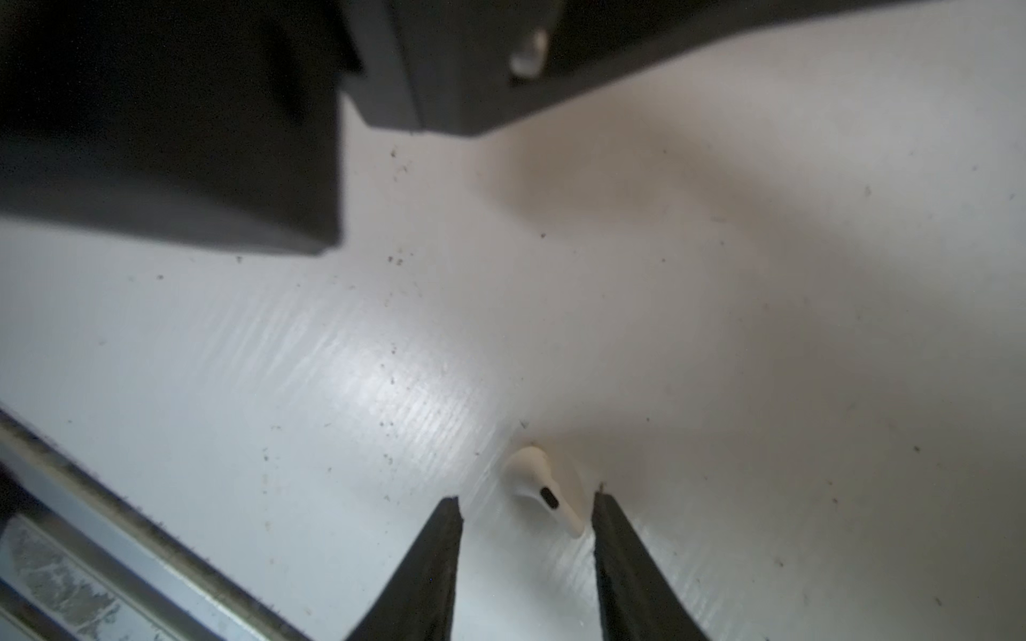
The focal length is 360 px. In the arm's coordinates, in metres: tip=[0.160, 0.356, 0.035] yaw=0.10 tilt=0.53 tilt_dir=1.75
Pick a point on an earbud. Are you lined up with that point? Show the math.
Earbud: pixel (529, 466)
Where the gripper would land: (525, 484)
Gap right in the picture ≈ 0.001 m
Gap up in the picture ≈ 0.006 m
Picture right, in the arm's axes = (cos(yaw), sin(yaw)) = (cos(0.10), sin(0.10)) = (0.995, 0.100)
Picture up, in the arm's axes = (-sin(yaw), cos(yaw)) = (-0.100, 0.995)
Move = gap right × picture right + gap up × picture up = 0.001 × (0.995, 0.100) + 0.006 × (-0.100, 0.995) = (0.000, 0.006) m
Goal = tip + move = (0.160, 0.356) + (0.000, 0.006) = (0.160, 0.362) m
Length of the move = √(0.000² + 0.006²) = 0.006 m
Lined up (within 0.02 m)? 0.006 < 0.02, so yes
